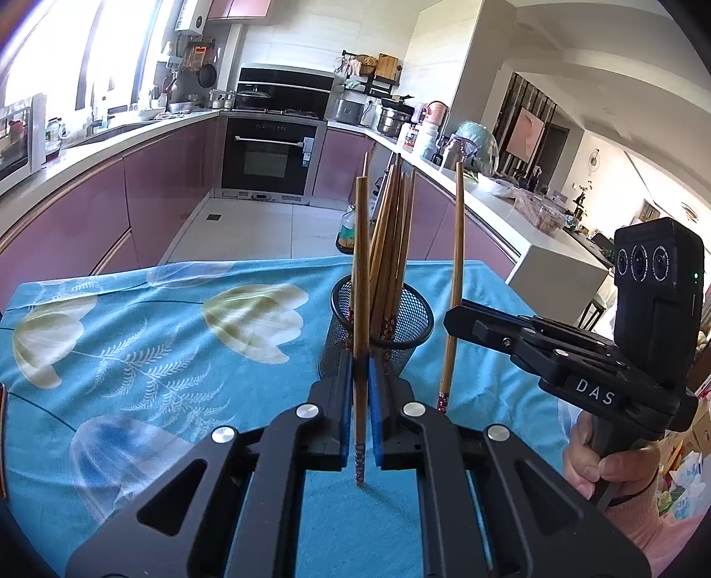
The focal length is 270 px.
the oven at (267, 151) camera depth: 198.8 centimetres
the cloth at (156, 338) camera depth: 23.0 centimetres
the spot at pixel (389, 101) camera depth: 169.5 centimetres
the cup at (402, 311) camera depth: 26.8 centimetres
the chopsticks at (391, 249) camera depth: 25.0 centimetres
